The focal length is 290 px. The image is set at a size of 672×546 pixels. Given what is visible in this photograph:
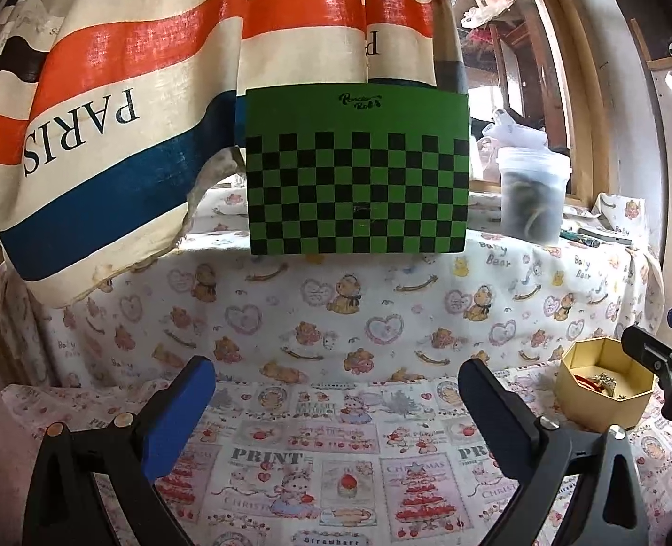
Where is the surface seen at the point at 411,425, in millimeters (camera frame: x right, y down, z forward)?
(65, 130, 216)

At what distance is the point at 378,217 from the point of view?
21.2 centimetres

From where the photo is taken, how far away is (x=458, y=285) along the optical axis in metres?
0.25

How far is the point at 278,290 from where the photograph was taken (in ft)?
0.82

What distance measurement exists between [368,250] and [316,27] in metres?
0.27

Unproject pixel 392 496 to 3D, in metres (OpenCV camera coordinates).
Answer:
(0.038, 0.149, 0.147)

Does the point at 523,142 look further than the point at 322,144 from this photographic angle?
Yes

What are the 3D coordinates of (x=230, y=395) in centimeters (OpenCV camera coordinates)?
(-10.5, 12.1, 25.4)

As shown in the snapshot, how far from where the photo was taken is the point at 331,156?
19.6 centimetres

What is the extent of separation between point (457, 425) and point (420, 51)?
404mm

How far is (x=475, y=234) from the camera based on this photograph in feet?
0.94

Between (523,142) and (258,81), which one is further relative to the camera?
(523,142)

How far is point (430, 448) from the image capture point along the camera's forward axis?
7.43 inches

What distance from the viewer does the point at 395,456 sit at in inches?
7.21

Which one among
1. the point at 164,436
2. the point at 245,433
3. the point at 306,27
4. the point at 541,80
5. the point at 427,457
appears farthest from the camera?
the point at 541,80

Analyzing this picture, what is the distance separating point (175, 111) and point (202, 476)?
308 millimetres

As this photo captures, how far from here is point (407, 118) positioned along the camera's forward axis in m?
0.19

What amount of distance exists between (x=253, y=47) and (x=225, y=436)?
1.280 feet

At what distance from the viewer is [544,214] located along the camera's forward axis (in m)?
0.25

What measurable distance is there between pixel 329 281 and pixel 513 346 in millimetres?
220

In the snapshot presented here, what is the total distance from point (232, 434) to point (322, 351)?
0.12 meters

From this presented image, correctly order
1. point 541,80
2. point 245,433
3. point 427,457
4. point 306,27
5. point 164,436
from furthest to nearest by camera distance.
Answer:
point 541,80 → point 306,27 → point 245,433 → point 427,457 → point 164,436

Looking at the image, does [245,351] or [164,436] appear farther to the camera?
[245,351]
